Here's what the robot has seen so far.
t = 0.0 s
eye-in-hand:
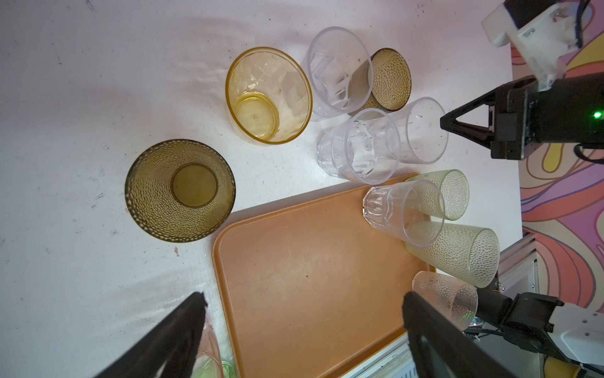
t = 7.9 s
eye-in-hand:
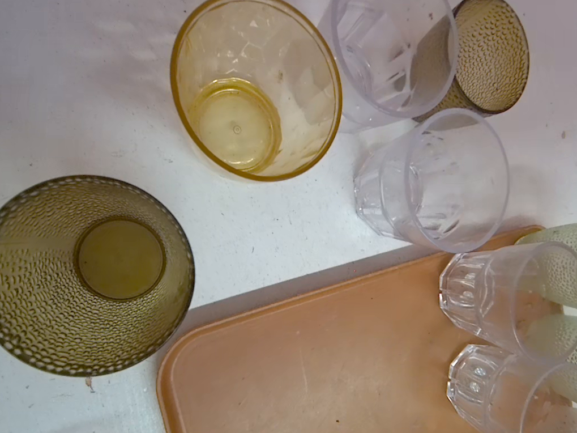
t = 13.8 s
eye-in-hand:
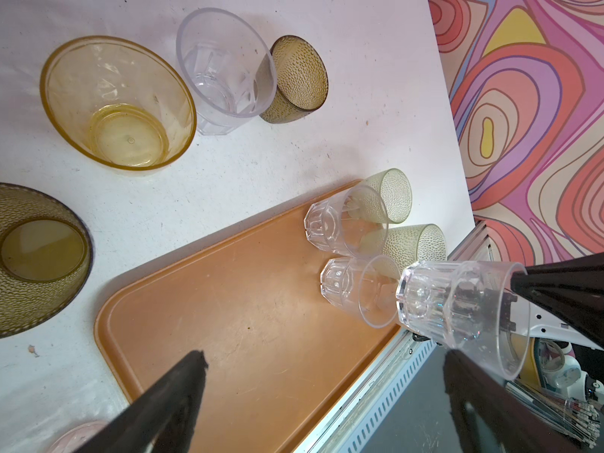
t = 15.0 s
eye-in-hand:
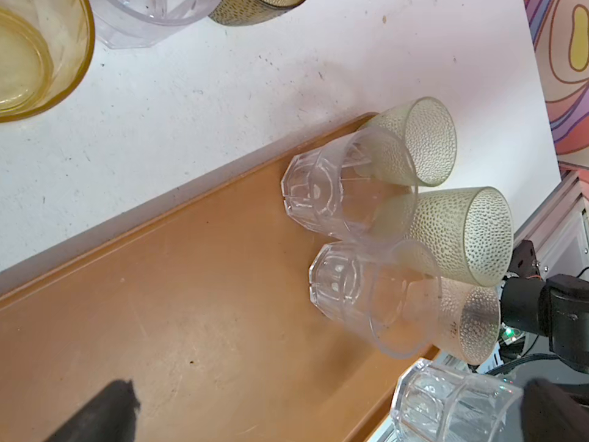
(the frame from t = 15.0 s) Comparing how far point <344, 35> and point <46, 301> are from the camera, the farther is point <344, 35>.
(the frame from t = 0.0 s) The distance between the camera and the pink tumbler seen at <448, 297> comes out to 13.3 inches.
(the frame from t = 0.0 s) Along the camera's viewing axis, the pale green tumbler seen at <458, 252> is 11.8 inches out.
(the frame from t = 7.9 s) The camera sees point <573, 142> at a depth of 14.9 inches.
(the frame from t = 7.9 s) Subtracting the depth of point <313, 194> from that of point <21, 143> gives -1.9 inches.
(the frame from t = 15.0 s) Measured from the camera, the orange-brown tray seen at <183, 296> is 12.4 inches away.
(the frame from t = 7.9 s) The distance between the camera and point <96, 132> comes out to 10.1 inches.
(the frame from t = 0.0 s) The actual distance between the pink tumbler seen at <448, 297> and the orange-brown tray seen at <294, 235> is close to 10.5 inches.
